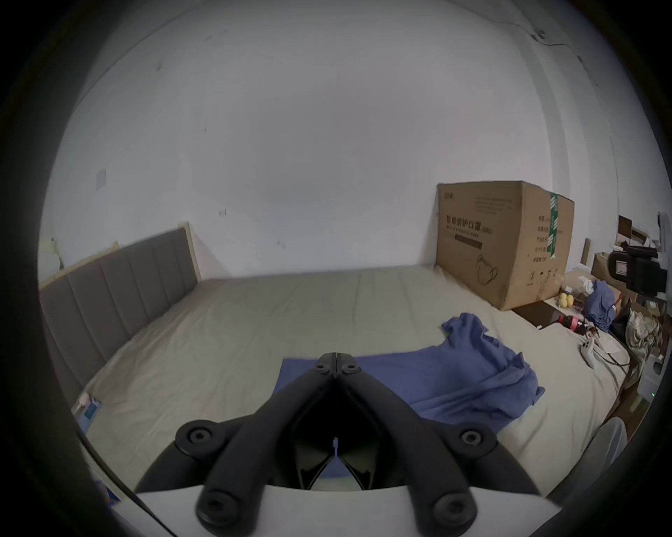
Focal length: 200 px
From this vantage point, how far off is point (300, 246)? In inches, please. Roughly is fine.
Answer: 43 inches
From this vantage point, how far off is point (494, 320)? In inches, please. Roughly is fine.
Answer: 21 inches
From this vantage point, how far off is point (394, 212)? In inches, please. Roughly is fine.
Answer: 41 inches
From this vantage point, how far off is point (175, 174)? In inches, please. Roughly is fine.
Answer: 34 inches
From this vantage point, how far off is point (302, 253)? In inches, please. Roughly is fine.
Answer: 43 inches
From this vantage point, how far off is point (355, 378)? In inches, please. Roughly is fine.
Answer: 3 inches
